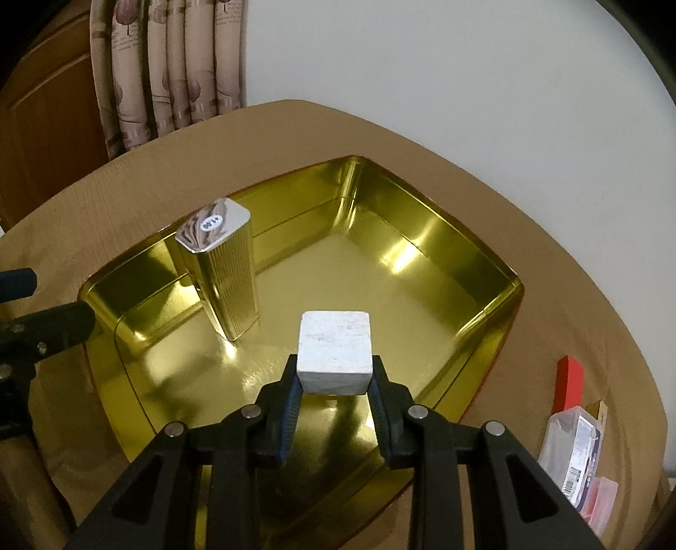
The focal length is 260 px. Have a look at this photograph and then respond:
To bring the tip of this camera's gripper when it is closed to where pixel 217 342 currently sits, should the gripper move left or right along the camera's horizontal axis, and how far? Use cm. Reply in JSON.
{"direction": "left", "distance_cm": 10.1}

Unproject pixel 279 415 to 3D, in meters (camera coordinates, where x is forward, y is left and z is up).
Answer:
(0.076, 0.020, -0.044)

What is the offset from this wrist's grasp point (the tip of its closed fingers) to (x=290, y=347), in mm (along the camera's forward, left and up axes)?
(68, 40, -14)

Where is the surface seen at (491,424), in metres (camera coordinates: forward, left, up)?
(0.065, -0.050, -0.046)

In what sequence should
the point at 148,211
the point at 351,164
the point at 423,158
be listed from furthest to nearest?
the point at 423,158 > the point at 148,211 > the point at 351,164

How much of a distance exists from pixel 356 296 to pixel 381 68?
439mm

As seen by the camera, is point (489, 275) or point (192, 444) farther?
point (489, 275)

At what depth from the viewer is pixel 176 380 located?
167 millimetres

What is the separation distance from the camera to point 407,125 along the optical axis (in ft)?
1.365

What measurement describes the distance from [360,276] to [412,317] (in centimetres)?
6.2

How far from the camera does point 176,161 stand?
1.225 feet

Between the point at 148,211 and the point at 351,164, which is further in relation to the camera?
the point at 148,211

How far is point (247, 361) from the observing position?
18.6 cm

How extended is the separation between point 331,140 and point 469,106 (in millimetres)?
251

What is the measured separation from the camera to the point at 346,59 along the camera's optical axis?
387 mm

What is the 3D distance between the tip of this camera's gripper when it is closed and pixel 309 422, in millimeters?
78

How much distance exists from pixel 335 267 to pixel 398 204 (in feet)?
0.273

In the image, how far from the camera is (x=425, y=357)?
0.658 ft

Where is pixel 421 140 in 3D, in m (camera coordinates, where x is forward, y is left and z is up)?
(0.422, -0.156, 0.269)

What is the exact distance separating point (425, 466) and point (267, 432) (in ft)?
0.157

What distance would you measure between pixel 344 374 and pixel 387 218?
17.9cm

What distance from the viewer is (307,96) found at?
0.520m

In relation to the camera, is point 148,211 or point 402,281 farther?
point 148,211

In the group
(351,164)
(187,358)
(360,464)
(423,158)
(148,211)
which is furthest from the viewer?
(423,158)

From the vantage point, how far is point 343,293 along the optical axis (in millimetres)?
231

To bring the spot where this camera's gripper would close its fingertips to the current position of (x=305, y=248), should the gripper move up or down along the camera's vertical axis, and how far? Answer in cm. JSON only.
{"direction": "up", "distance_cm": 7.2}

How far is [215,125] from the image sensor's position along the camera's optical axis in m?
0.472
